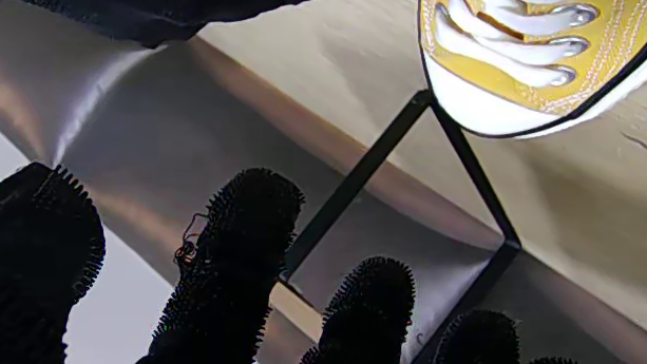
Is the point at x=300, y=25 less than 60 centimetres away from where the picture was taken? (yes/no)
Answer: yes
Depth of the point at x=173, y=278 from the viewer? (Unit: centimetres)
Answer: 54.5 centimetres
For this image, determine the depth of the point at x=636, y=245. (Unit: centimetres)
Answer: 36.8 centimetres
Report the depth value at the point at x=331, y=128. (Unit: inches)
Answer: 22.1 inches
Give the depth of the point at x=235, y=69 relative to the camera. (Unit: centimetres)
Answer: 59.8 centimetres
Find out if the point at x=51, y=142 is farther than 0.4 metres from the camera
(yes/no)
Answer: yes
